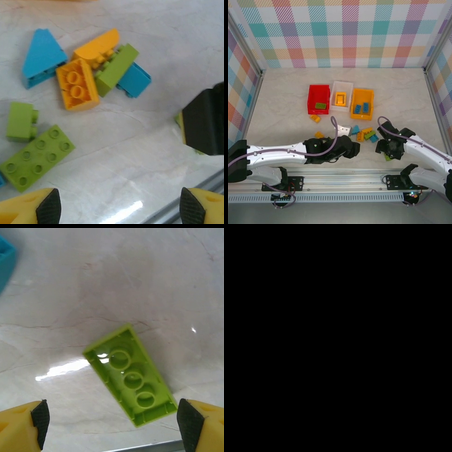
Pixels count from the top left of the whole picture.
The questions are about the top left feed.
fingertip-to-blue wedge at <42, 55> displacement (mm) = 75 to the left / 36 up / 148 forward
the flat green plate at <37, 157> side relative to gripper (left/right) = left
wrist frame vert delta from the tool axis to the orange block at <77, 85> (mm) = 5 up
approach-axis distance from the jaw tips to the orange block at <77, 85> (mm) = 150
the orange block at <77, 85> horizontal offset from tool tip (mm) = 44 to the left
the flat green plate at <37, 157> forward separation from the jaw tips along the tool axis (mm) = 93
